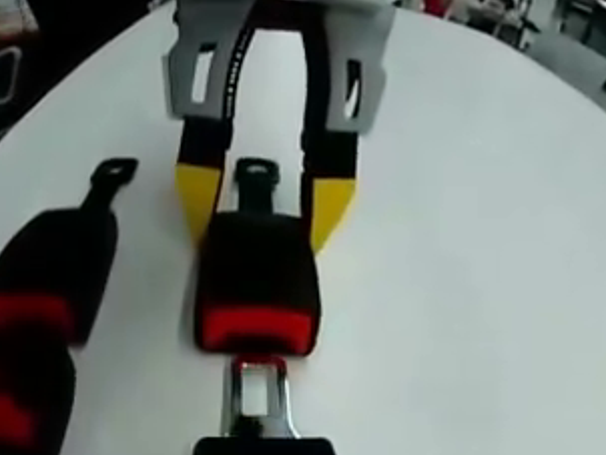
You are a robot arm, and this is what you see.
the spot at pixel [149, 59] depth from viewpoint (cm): 49.1
additional distance the spot at pixel [261, 51] beyond the spot at pixel [582, 285] (cm): 29.0
distance the spot at pixel [151, 411] to the spot at pixel [275, 71] (cm): 43.4
the spot at pixel [346, 281] distance from the spot at pixel [558, 291] (cm): 16.0
viewer distance to the spot at pixel [275, 71] (cm): 49.1
the spot at pixel [558, 291] camera distance (cm): 25.7
the spot at pixel [261, 51] → the spot at pixel [582, 285] length (cm): 48.2
the spot at pixel [346, 281] range from camera (cm): 22.3
